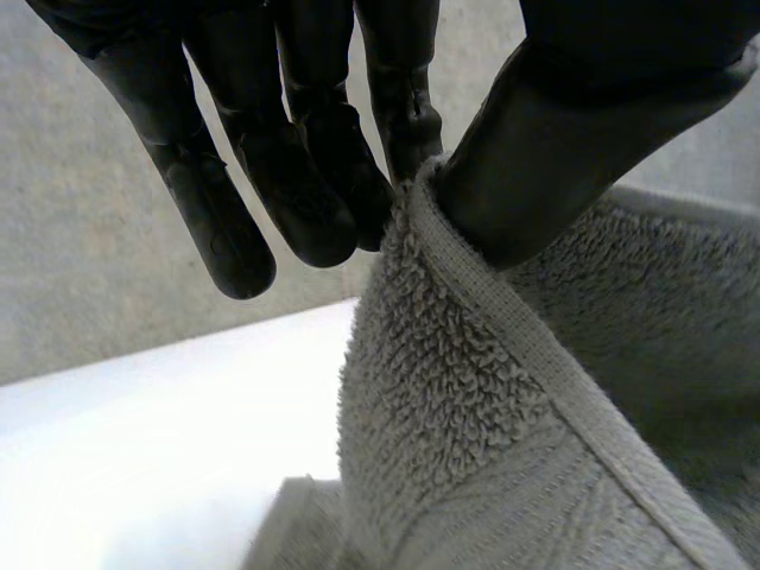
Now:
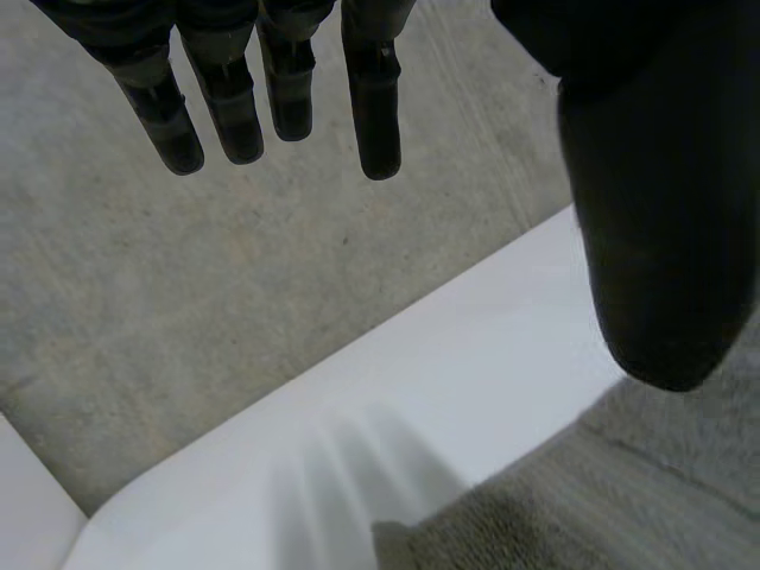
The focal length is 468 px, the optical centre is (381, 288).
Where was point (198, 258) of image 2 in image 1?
[57, 240]
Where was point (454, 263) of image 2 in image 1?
[278, 306]
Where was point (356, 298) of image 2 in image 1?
[186, 311]
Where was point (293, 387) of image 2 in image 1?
[104, 367]
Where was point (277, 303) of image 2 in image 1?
[115, 295]
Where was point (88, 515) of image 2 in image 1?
out of view
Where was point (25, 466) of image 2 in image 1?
out of view
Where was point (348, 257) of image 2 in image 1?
[190, 276]
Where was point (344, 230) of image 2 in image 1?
[193, 255]
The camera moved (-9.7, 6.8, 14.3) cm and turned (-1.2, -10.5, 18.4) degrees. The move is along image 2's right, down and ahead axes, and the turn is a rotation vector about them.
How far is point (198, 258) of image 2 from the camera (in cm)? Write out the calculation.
In image 1: (57, 240)
Lens distortion: small
With the camera's turn undone = (57, 240) rotated by (1.2, 10.5, -18.4) degrees = (169, 317)
Disparity in y = 317 - 258 = 59 px
Pixels from centre = 317 - 288 = 29 px
Depth = (focal length * move down - pixels from centre * move ahead) / disparity = (468 * 6.8 - 29 * 14.3) / 59 = (3182.4 - 414.7) / 59 = 2767.7 / 59 = 46.9 cm
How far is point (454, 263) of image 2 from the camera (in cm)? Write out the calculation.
In image 1: (278, 306)
Lens distortion: small
With the camera's turn undone = (278, 306) rotated by (1.2, 10.5, -18.4) degrees = (373, 313)
Disparity in x = 373 - 454 = -81 px
Pixels from centre = 373 - 381 = -8 px
Depth = (focal length * move right - pixels from centre * move ahead) / disparity = (468 * (-9.7) - (-8) * 14.3) / (-81) = (-4539.6 - (-114.4)) / (-81) = -4425.2 / (-81) = 54.6 cm
